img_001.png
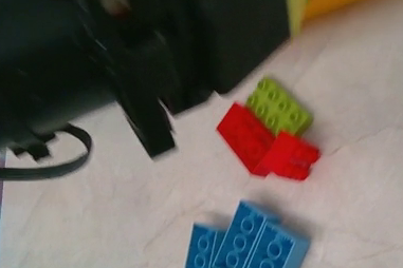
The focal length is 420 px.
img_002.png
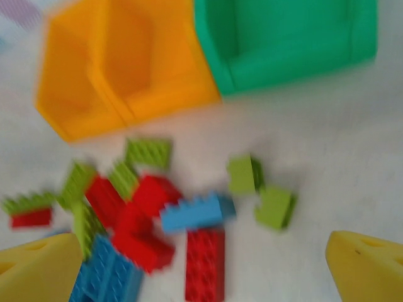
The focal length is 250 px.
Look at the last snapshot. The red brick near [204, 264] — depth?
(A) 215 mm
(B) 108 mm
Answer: A
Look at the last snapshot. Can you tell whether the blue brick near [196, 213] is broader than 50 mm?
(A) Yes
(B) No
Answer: B
